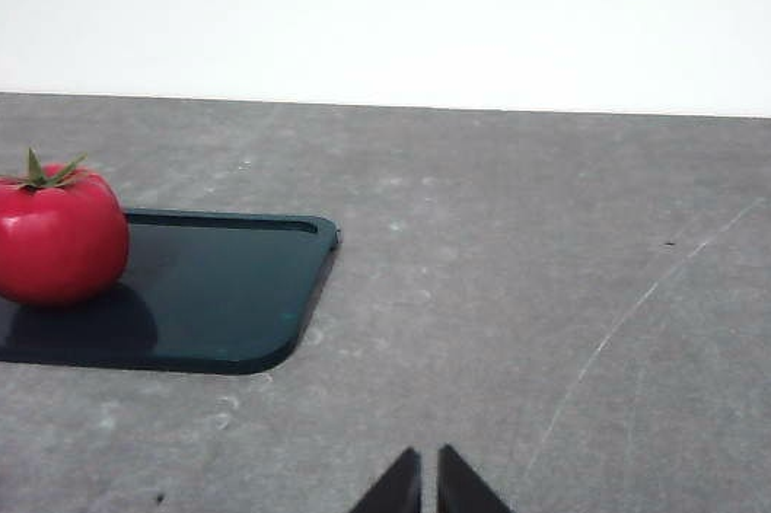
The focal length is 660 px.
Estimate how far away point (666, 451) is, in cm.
28.5
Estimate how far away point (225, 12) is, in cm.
65.6
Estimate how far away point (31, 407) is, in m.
0.30
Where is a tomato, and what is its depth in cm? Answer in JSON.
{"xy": [45, 238], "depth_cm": 32.5}
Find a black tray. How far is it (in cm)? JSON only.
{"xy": [225, 305], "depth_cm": 36.8}
